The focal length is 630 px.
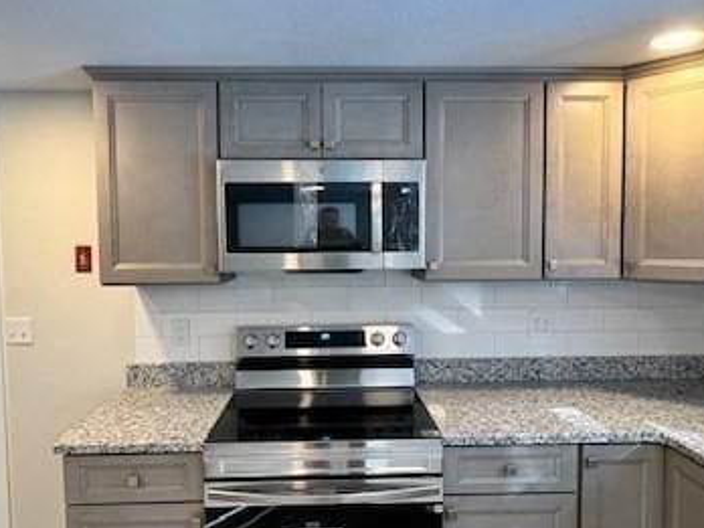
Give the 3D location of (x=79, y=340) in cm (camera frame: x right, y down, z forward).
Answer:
(-118, 33, 271)

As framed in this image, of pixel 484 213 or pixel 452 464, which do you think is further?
pixel 484 213

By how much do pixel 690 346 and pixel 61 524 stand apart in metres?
2.85

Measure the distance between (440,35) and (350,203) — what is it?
658mm

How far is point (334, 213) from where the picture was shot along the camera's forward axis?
2.30m

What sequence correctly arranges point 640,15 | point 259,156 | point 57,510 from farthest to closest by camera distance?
point 57,510
point 259,156
point 640,15

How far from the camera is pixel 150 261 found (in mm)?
2325

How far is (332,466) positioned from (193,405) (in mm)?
671

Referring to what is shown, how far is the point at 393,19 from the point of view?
1.81 meters

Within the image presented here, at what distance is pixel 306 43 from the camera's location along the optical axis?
2.02 meters

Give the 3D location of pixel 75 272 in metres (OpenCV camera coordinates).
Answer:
(-1.19, 0.04, 2.69)

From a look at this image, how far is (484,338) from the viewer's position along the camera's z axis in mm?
2700

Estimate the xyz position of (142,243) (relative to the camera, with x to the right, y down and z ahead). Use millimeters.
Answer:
(-777, -74, 2319)

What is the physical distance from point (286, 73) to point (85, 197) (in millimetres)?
1057

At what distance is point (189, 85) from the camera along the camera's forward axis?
2.29 meters

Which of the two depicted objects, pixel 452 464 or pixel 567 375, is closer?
pixel 452 464

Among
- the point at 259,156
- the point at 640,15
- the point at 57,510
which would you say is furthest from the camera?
the point at 57,510

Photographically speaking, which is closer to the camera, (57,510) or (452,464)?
(452,464)

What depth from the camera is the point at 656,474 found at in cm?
203

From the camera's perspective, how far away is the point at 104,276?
230 cm

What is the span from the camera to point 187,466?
198 cm

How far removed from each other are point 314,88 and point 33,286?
1.48 metres

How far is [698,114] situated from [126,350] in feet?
7.94
